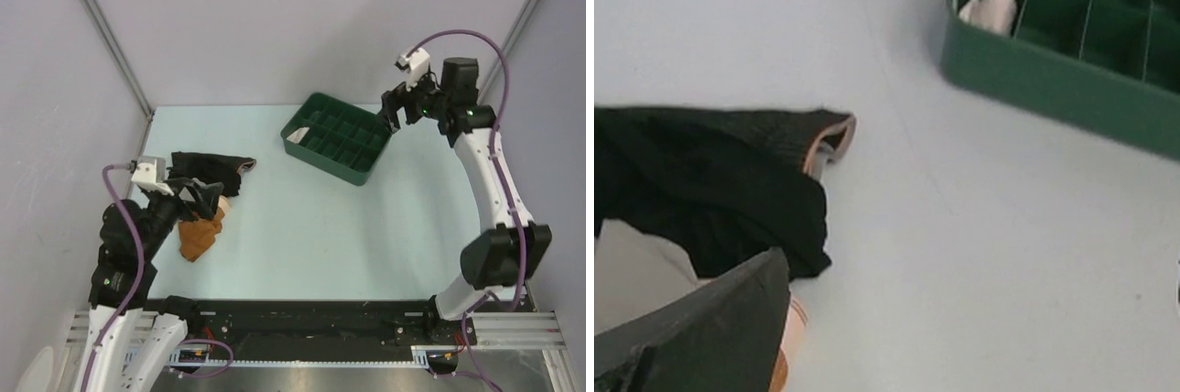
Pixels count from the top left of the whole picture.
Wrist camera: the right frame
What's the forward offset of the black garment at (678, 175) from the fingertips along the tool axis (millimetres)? Approx. 199 millimetres.
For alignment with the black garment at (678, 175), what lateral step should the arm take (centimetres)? Left by 20.2 centimetres.
